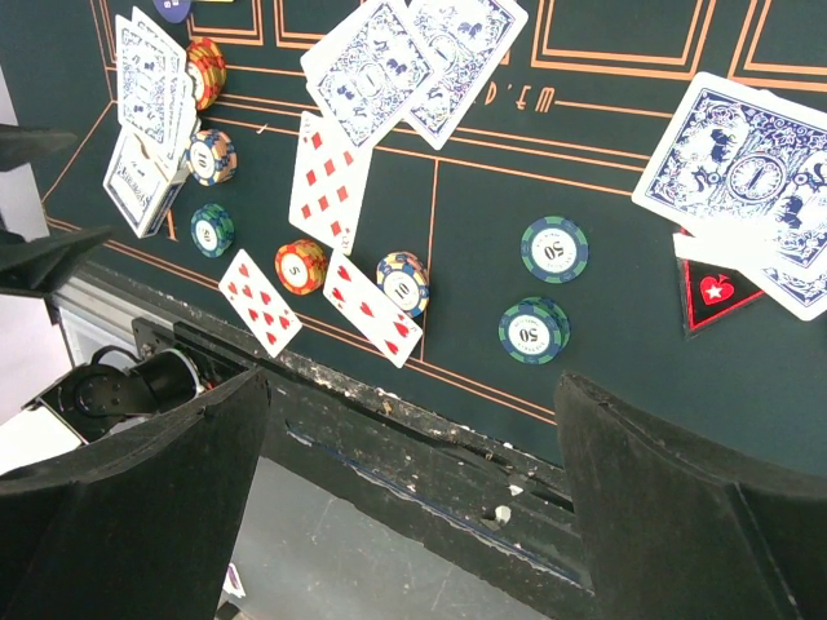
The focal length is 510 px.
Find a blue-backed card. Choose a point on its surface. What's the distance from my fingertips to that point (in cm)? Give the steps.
Where the fingertips would meet: at (409, 382), depth ~ 14.9 cm
Blue-backed card: at (368, 70), depth ~ 31.5 cm
Ahead = object depth - fingertip depth = 31.5 - 14.9 = 16.6 cm
Right of the fingertips ~ -2.7 cm
Down from the fingertips ~ -17.3 cm
Distance = sqrt(ahead**2 + right**2 + down**2) = sqrt(16.6**2 + (-2.7)**2 + (-17.3)**2) = 24.1 cm
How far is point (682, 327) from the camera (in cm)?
27.4
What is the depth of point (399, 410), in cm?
43.5
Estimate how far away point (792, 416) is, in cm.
26.1
